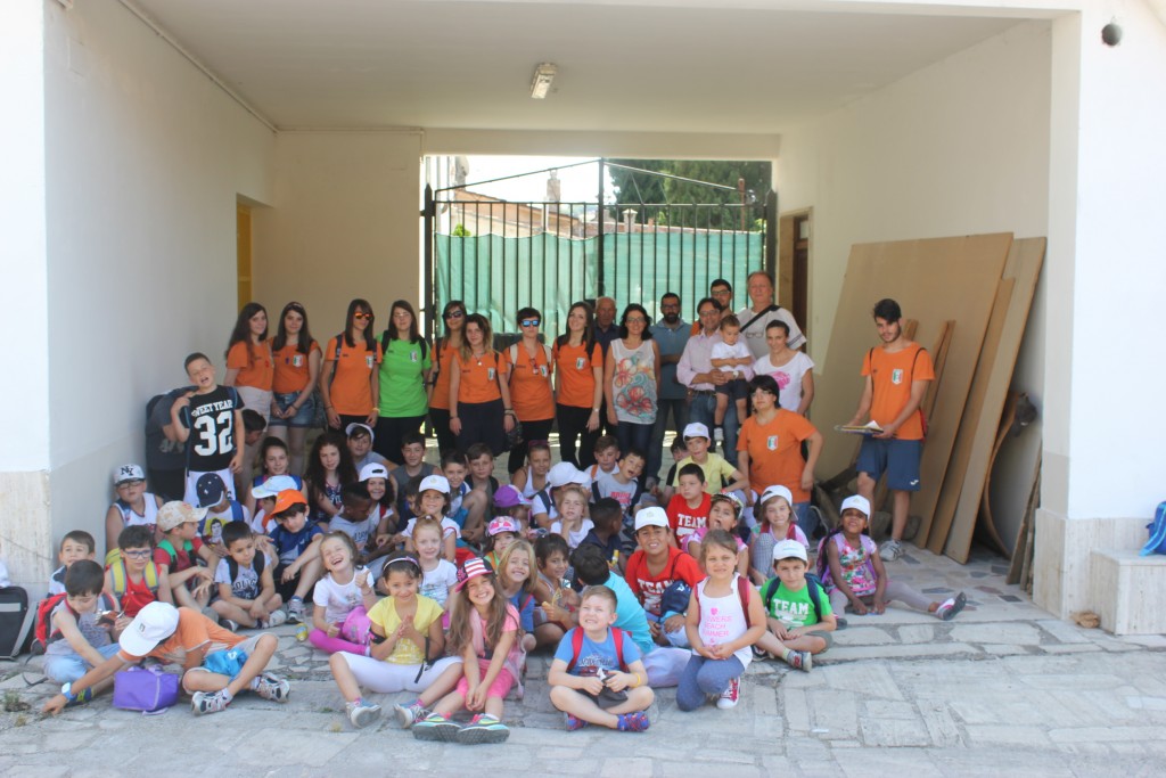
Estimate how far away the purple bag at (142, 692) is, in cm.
460.9
